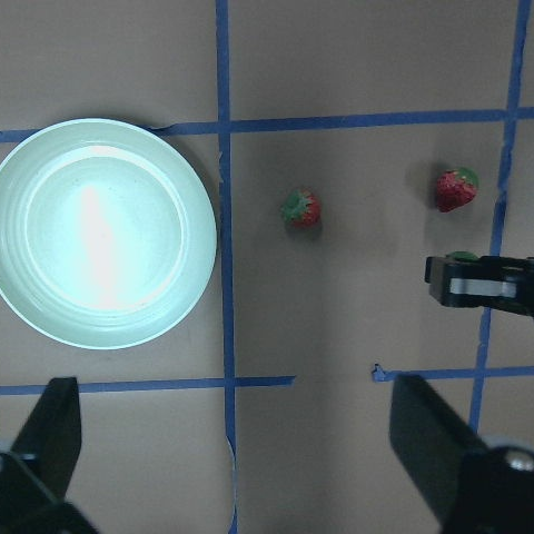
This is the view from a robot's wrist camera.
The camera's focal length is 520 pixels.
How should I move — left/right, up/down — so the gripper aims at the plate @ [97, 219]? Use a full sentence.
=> You point straight at the plate @ [97, 219] after moving 104 mm to the left and 16 mm up.
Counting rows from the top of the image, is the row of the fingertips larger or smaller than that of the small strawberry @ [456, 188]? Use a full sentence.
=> The row number is larger for the fingertips.
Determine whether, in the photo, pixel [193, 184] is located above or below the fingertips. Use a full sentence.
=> Pixel [193, 184] appears above the fingertips in the photo.
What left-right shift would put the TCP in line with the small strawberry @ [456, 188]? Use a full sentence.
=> To line the gripper up with the small strawberry @ [456, 188], it needs to move 193 mm to the right.
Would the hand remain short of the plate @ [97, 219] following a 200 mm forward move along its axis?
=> yes
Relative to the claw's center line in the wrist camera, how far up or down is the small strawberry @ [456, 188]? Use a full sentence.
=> Measured in the wrist cam image, the small strawberry @ [456, 188]'s vertical distance from the end effector's aim line is 44 mm up.
